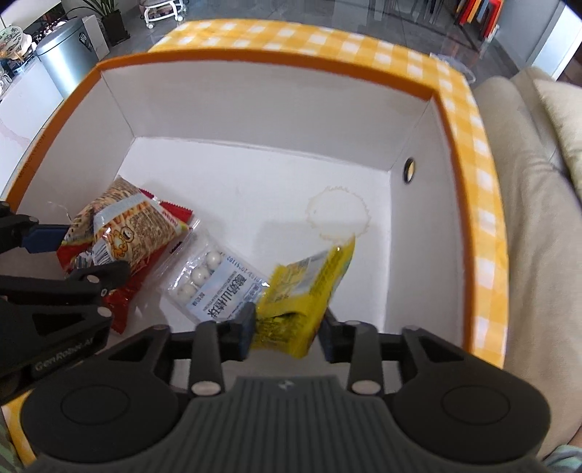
Query: Distance, the surface at x=174, y=338 to the surface at x=155, y=182? Answer in a sentence.
Result: Taking depth into account, the surface at x=174, y=338 and the surface at x=155, y=182 are 207 millimeters apart.
Query: depth of the surface at x=455, y=316
Answer in a sentence.
Result: The camera's distance to the surface at x=455, y=316 comes out to 109 millimeters.
Query: Can you tell how far the surface at x=155, y=182 is from the camera? Answer in a sentence.
Result: The range from the camera to the surface at x=155, y=182 is 242 millimeters.
Query: Camera-to-surface at x=174, y=338 range? Answer in a sentence.
Result: The surface at x=174, y=338 sits 84 millimeters from the camera.
Query: In terms of distance from the camera, by what margin does the surface at x=337, y=15 exceed the surface at x=86, y=381? Answer in a sentence.
Result: The offset in depth of the surface at x=337, y=15 relative to the surface at x=86, y=381 is 1178 millimeters.
Query: Measure the surface at x=337, y=15 to the surface at x=86, y=381, straight line. Answer in a sentence.
Result: The surface at x=337, y=15 and the surface at x=86, y=381 sit about 1919 millimeters from each other.
